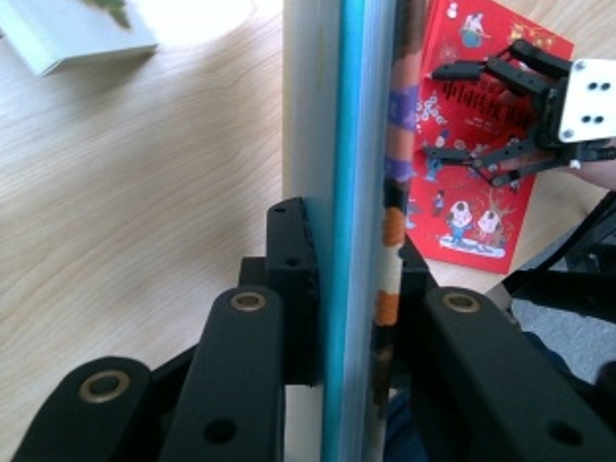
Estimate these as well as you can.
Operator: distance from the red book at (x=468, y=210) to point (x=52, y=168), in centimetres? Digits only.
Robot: 36.7
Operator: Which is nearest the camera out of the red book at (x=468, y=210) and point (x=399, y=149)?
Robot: point (x=399, y=149)
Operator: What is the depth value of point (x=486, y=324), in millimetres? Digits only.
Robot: 71
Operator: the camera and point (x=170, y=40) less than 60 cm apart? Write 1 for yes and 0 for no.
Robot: 1
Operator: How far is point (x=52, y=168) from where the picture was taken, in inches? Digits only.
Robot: 11.4
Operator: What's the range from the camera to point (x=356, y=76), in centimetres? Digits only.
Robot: 6.2
